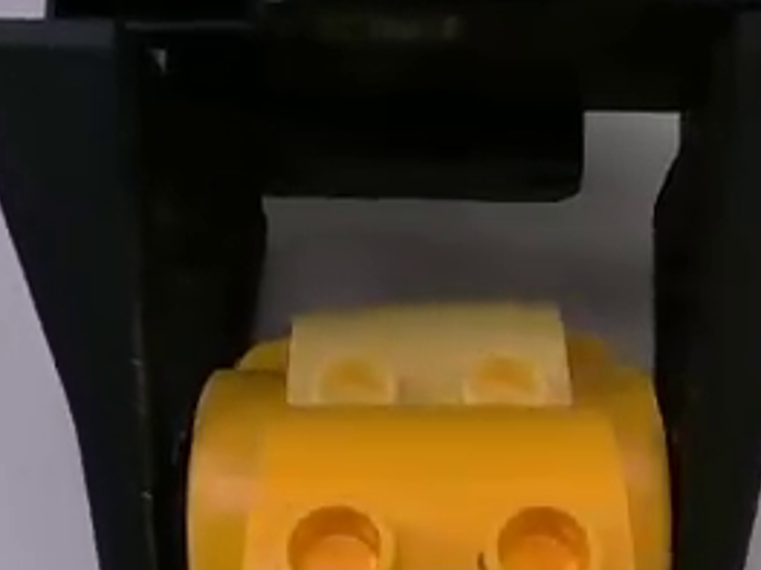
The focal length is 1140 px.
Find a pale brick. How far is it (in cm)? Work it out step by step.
Location: (426, 348)
Edges: (287, 354), (568, 354)
Apparent span = 568 - 287 = 281 px
Real span ≈ 2.9 cm
Depth = focal length * real span / apparent span = 1140 * 2.9 / 281 = 11.8 cm
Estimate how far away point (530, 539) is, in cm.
9.2
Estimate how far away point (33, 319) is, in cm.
17.9
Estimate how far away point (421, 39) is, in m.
0.12
